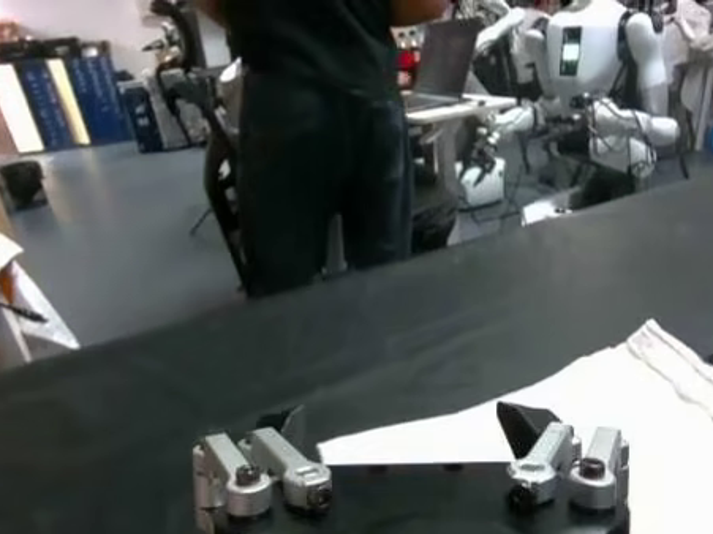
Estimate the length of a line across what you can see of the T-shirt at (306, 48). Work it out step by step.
Actual span ≈ 31.2 cm
Edges: (236, 48), (394, 48)
Span in the image = 394 - 236 = 158 px
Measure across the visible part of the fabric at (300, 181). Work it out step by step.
Actual span ≈ 37.7 cm
Edges: (239, 181), (411, 181)
Span in the image = 411 - 239 = 172 px
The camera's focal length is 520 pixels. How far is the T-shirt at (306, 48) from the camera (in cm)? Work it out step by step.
Distance from the camera = focal length × actual span / span in the image = 520 × 31.2 / 158 = 102.7 cm
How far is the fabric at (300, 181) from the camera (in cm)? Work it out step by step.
Distance from the camera = focal length × actual span / span in the image = 520 × 37.7 / 172 = 114.0 cm
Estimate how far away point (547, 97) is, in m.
2.081
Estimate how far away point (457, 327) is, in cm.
49.5
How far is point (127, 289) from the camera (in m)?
2.625
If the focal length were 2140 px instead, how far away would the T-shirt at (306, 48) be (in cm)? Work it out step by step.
Distance from the camera = focal length × actual span / span in the image = 2140 × 31.2 / 158 = 422.6 cm
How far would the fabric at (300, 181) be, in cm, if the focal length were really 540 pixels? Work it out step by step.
Distance from the camera = focal length × actual span / span in the image = 540 × 37.7 / 172 = 118.4 cm
